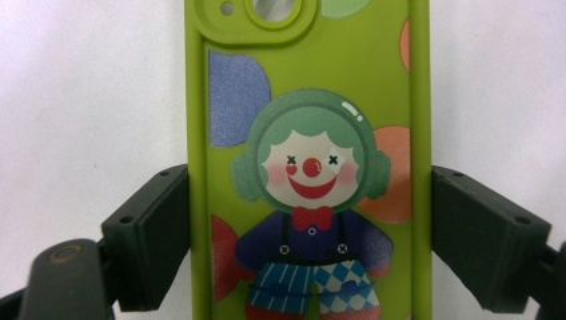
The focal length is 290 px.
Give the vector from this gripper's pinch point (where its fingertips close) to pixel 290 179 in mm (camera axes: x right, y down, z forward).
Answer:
(-8, -1, -31)

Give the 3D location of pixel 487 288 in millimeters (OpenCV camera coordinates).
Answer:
(45, 28, 62)

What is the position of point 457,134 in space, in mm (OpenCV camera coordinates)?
(62, -9, 102)

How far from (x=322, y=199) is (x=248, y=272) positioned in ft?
0.10

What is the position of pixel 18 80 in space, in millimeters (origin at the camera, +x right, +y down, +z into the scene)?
(-95, -29, 104)

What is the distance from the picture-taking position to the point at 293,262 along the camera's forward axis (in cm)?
8.2

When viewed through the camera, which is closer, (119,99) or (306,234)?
(306,234)

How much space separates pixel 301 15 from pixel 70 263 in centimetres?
8.0

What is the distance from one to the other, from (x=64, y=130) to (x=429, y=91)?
12.2cm

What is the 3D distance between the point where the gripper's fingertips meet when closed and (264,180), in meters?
0.03

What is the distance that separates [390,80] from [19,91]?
0.13m

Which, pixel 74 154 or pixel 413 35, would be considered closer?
pixel 413 35

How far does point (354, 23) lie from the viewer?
0.08 meters

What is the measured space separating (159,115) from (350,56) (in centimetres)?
6.8

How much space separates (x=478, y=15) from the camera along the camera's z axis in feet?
0.33

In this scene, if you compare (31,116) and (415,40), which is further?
(31,116)

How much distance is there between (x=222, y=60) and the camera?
82 mm

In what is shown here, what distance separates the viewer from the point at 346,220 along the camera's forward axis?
8.2 centimetres

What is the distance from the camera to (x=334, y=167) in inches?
3.18

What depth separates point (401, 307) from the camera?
83 millimetres

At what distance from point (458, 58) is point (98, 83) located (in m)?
0.13

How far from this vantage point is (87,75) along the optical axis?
103mm

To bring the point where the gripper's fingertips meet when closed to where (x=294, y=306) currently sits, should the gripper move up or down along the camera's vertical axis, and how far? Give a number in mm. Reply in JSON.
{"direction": "down", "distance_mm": 35}

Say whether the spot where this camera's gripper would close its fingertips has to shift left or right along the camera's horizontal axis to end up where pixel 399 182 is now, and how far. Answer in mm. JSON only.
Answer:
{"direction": "right", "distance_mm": 23}

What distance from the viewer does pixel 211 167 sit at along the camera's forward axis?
83 mm
